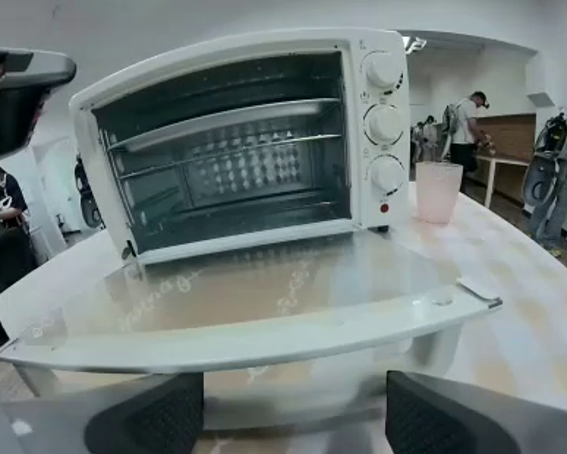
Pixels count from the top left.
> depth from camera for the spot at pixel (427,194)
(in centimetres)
33.2 centimetres
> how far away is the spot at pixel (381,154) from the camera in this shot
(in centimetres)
26.3 centimetres
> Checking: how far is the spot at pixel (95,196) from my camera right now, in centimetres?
26.5 centimetres
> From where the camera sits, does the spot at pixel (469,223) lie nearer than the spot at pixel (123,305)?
nope
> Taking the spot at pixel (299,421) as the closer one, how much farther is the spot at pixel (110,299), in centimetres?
18.7 centimetres
